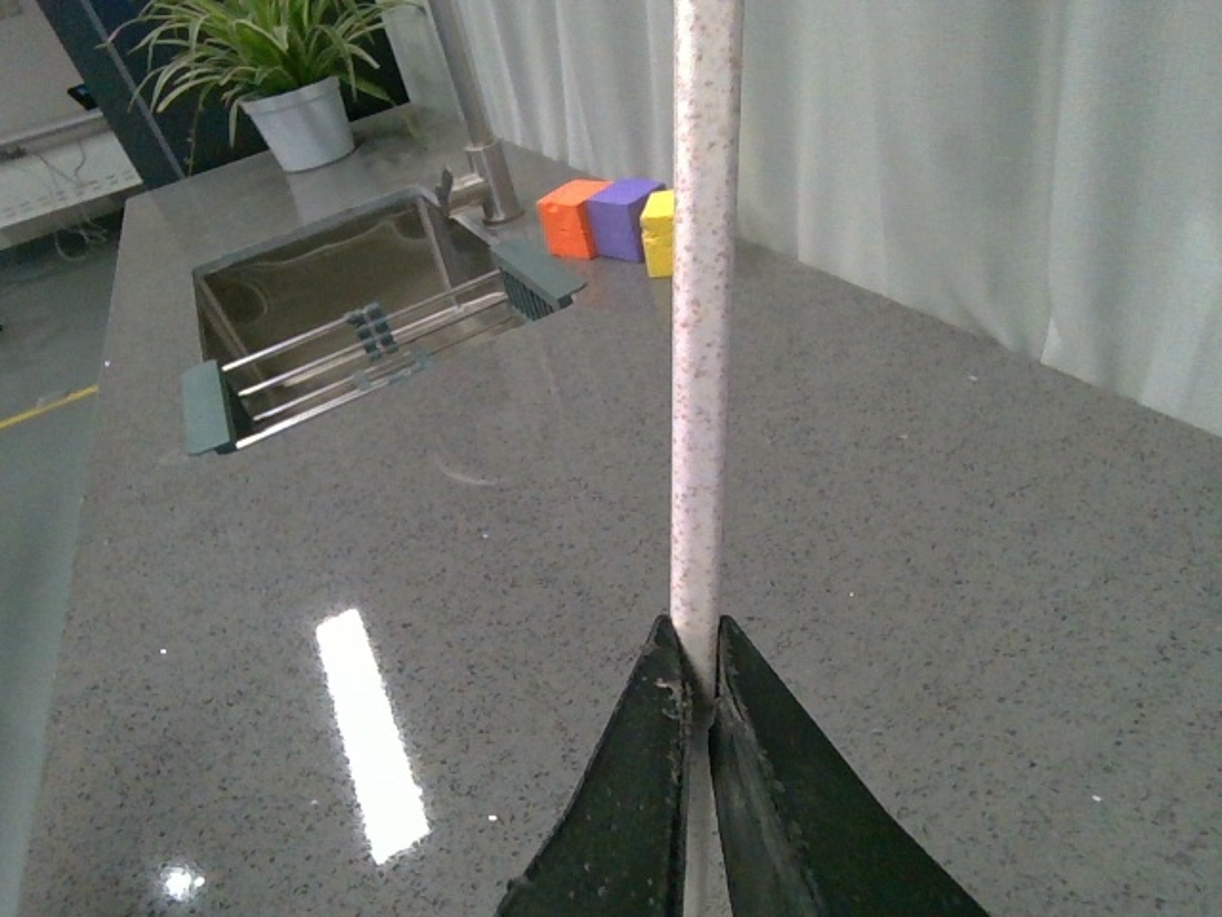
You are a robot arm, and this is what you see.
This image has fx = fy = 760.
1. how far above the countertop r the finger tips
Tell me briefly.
I'd estimate 23.1 centimeters.
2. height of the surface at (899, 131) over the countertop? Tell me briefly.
Its height is 12.6 centimeters.
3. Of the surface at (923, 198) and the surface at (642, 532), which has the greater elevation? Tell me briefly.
It's the surface at (923, 198).
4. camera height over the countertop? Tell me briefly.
It's 31.1 centimeters up.
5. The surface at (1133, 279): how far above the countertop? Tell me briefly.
Its height is 6.3 centimeters.
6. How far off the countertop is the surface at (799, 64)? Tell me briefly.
It's 16.4 centimeters up.
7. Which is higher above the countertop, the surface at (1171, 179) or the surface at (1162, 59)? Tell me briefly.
It's the surface at (1162, 59).
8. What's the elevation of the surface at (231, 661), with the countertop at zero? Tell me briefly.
Its height is 0.0 centimeters.
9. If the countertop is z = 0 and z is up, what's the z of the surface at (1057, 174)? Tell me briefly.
Its height is 11.7 centimeters.
